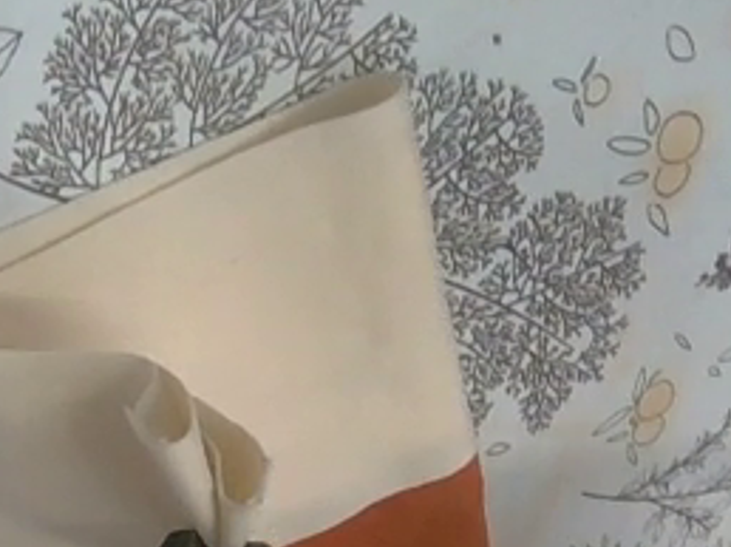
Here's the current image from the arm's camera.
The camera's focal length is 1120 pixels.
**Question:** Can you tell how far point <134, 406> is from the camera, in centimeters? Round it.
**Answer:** 14

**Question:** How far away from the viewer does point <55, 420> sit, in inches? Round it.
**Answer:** 6

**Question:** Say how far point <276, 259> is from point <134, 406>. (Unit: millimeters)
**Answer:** 42

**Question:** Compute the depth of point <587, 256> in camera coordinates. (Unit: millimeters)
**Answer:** 216

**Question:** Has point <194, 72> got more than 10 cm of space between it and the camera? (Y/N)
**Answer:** Y

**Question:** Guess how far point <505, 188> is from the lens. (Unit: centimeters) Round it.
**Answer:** 20

